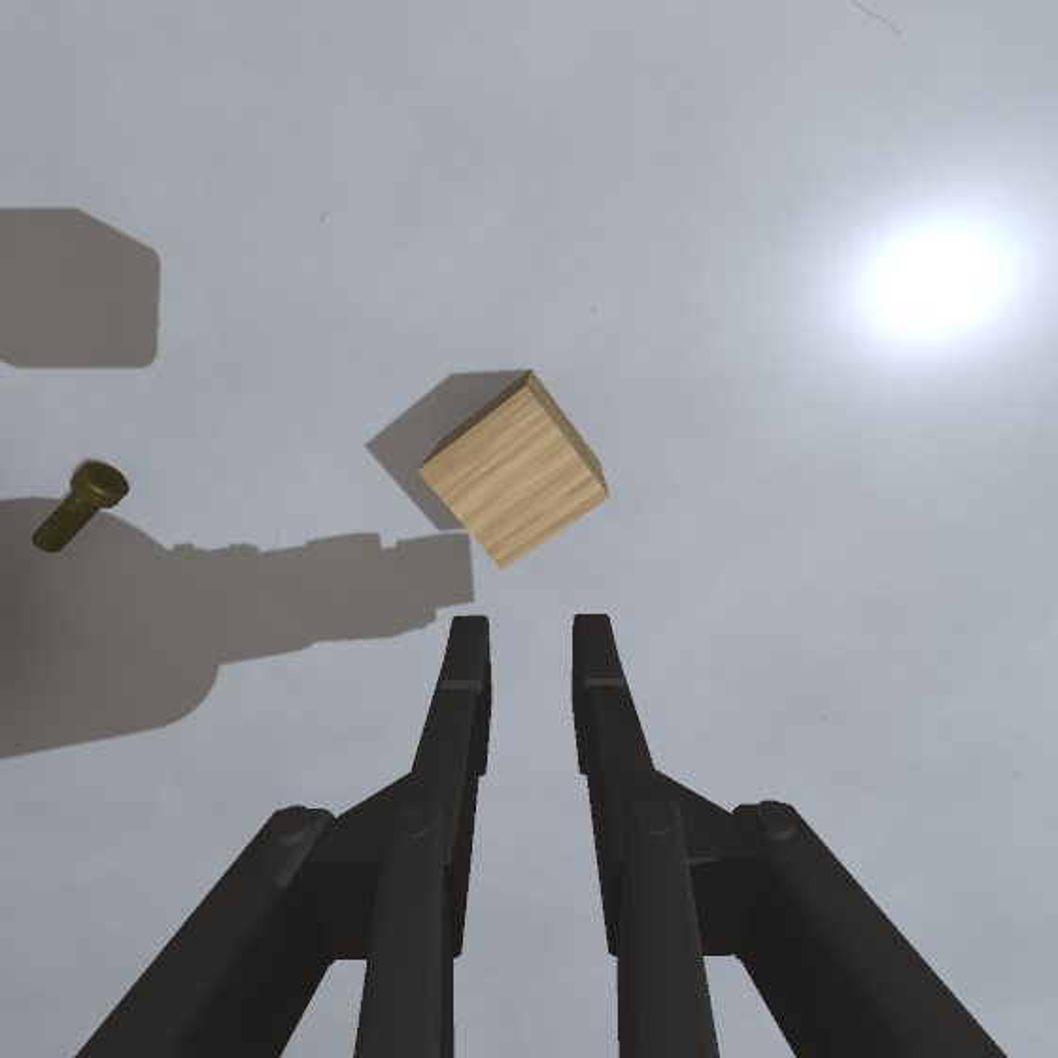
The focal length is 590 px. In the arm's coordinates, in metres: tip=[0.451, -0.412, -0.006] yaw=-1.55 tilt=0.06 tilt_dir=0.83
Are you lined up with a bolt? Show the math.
Bolt: pixel (84, 501)
Going straight down, the gripper lands at: (537, 555)
Error right in the image ≈ -0.124 m
Error up in the image ≈ 0.020 m
Image right, in the arm's axes = (cos(yaw), sin(yaw)) = (cos(-1.55), sin(-1.55)) = (0.021, -1.000)
Image up, in the arm's axes = (-sin(yaw), cos(yaw)) = (1.000, 0.021)
Move = error right · image right + error up · image up = -0.124 · (0.021, -1.000) + 0.020 · (1.000, 0.021) = (0.017, 0.124) m
Goal = tip + move = (0.451, -0.412) + (0.017, 0.124) = (0.468, -0.288) m
Length of the move = √(0.017² + 0.124²) = 0.125 m
Lined up (within 0.02 m)? 0.125 ≥ 0.02, so no
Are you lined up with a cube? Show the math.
Cube: pixel (516, 471)
Going straight down, the gripper lands at: (537, 555)
Error right in the image ≈ -0.004 m
Error up in the image ≈ 0.034 m
Image right, in the arm's axes = (cos(yaw), sin(yaw)) = (cos(-1.55), sin(-1.55)) = (0.021, -1.000)
Image up, in the arm's axes = (-sin(yaw), cos(yaw)) = (1.000, 0.021)
Move = error right · image right + error up · image up = -0.004 · (0.021, -1.000) + 0.034 · (1.000, 0.021) = (0.034, 0.005) m
Goal = tip + move = (0.451, -0.412) + (0.034, 0.005) = (0.485, -0.407) m
Length of the move = √(0.034² + 0.005²) = 0.034 m
Lined up (within 0.02 m)? 0.034 ≥ 0.02, so no
